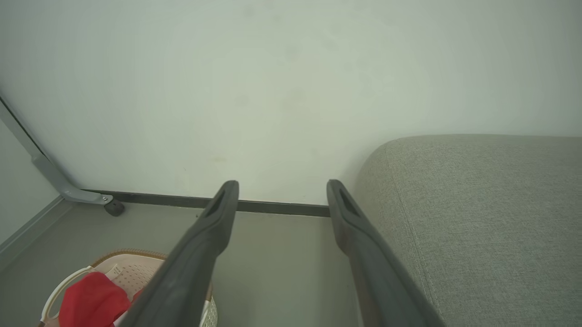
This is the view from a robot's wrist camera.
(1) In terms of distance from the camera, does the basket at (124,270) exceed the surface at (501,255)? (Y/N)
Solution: Y.
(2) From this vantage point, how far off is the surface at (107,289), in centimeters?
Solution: 46.1 cm.
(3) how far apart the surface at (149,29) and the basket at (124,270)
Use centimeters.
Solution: 53.4 cm.
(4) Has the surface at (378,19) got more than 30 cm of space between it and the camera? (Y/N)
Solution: Y.
